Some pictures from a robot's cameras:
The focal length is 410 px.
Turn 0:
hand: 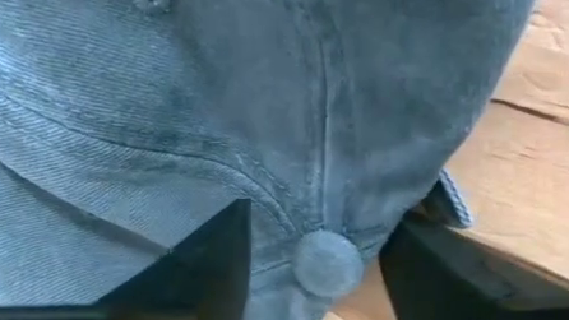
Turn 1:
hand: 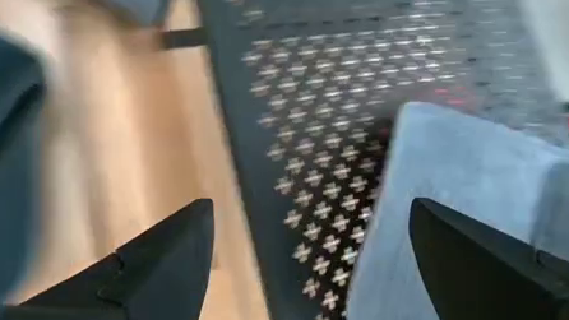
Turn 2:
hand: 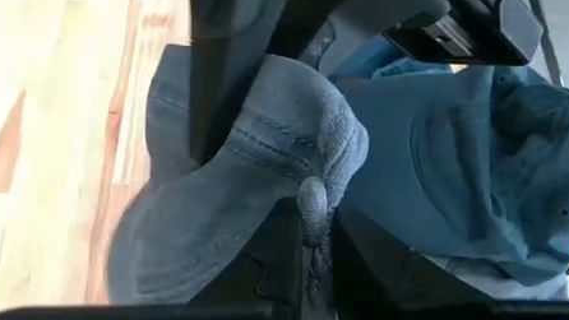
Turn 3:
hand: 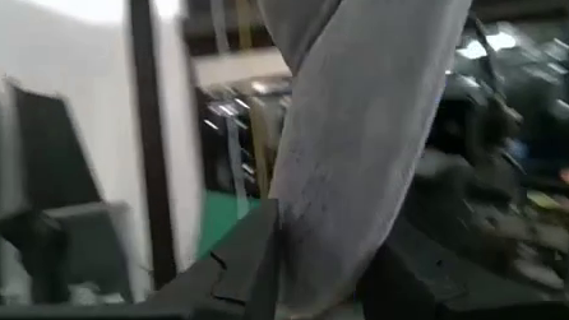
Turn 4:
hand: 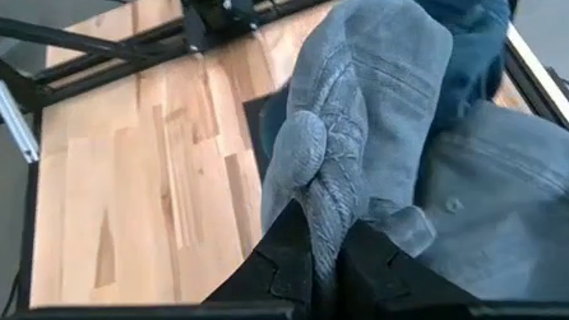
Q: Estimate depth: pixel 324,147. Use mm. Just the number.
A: 95
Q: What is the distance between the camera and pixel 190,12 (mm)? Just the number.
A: 717
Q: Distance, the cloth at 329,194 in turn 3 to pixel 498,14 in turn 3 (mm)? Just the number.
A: 3737
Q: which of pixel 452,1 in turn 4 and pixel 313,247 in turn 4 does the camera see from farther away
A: pixel 452,1 in turn 4
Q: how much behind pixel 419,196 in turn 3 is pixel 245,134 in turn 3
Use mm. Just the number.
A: 3865
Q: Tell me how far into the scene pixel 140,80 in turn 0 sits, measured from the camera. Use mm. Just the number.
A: 92
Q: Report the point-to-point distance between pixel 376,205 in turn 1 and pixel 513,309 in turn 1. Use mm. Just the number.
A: 111
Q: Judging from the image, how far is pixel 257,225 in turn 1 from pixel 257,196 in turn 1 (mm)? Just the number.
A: 13
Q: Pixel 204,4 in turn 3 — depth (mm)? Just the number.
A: 4016
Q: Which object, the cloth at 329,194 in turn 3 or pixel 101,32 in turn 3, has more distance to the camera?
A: pixel 101,32 in turn 3
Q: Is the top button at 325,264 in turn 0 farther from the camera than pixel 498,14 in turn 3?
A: No.
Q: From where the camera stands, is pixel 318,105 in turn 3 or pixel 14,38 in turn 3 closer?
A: pixel 318,105 in turn 3
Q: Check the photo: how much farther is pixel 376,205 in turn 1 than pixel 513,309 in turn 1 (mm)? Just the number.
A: 111
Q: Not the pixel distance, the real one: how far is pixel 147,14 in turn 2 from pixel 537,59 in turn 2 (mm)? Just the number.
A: 2036
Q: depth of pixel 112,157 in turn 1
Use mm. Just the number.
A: 315
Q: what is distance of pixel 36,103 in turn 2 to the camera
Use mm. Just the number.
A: 444
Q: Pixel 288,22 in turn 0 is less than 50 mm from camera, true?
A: No.
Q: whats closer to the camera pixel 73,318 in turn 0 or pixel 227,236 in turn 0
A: pixel 73,318 in turn 0
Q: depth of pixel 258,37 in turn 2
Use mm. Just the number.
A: 115
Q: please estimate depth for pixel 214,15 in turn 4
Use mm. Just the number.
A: 662
